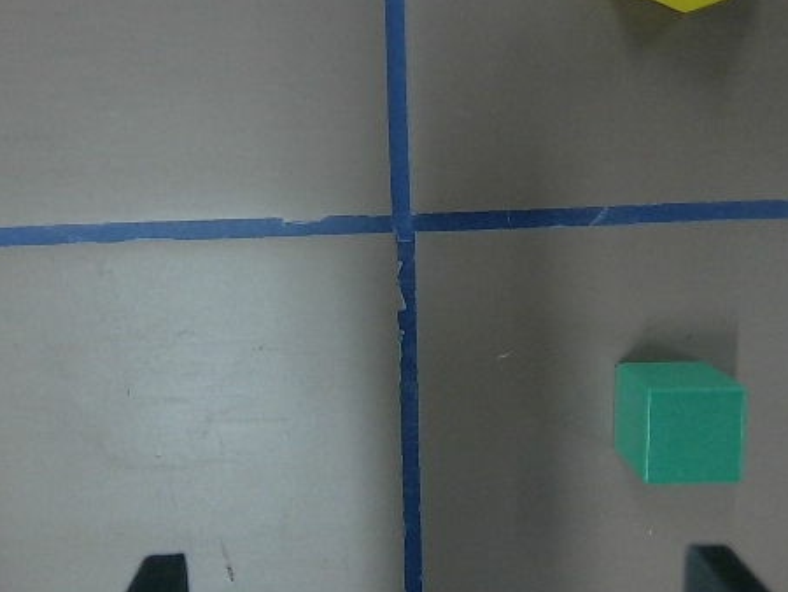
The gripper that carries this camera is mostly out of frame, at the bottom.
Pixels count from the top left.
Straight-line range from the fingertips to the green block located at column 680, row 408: 274 millimetres.
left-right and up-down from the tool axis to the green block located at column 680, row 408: Right: 140 millimetres, down: 32 millimetres.
